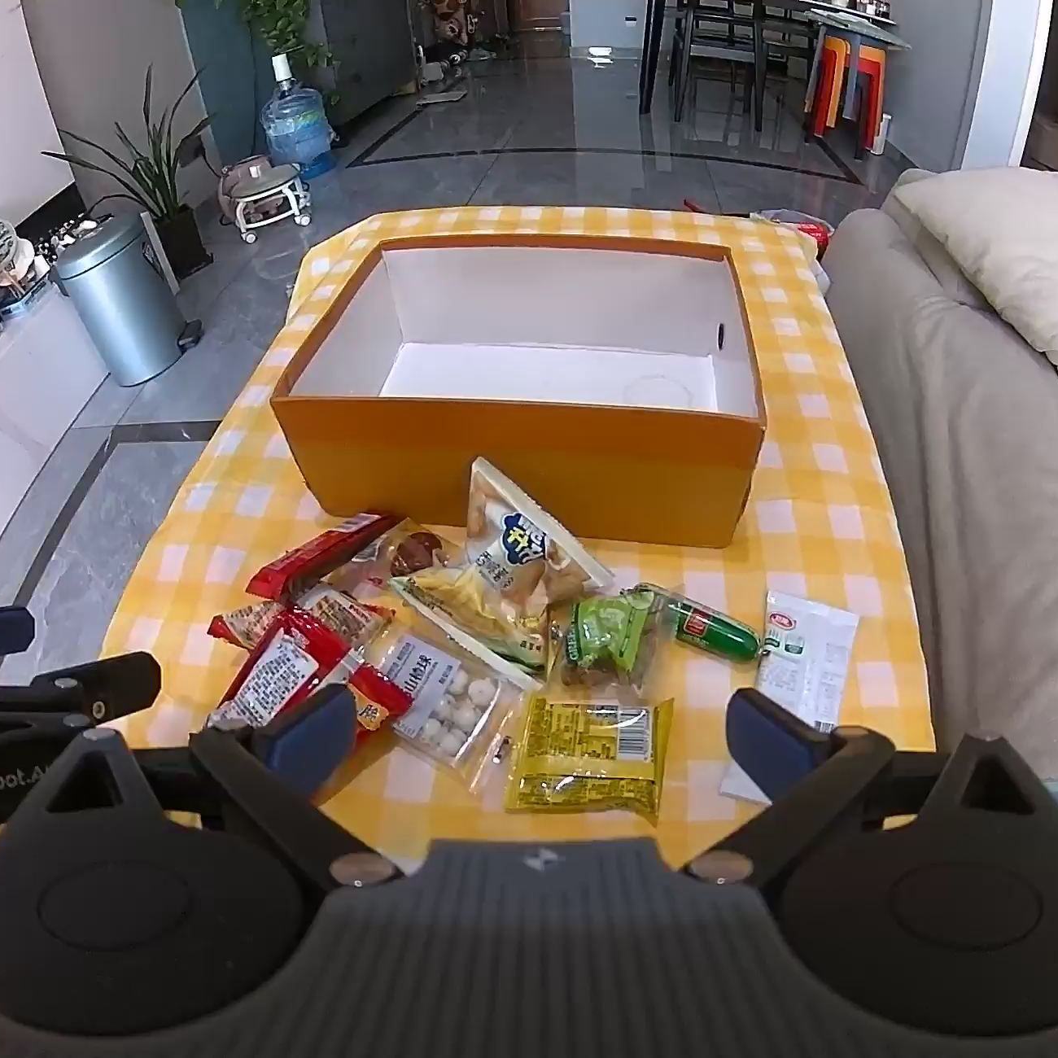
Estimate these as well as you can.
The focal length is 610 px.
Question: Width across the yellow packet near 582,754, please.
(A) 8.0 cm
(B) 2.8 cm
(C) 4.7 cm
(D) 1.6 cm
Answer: A

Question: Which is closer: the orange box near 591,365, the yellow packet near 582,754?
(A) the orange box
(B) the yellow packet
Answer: B

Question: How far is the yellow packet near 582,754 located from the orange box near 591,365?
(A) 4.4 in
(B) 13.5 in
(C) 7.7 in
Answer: B

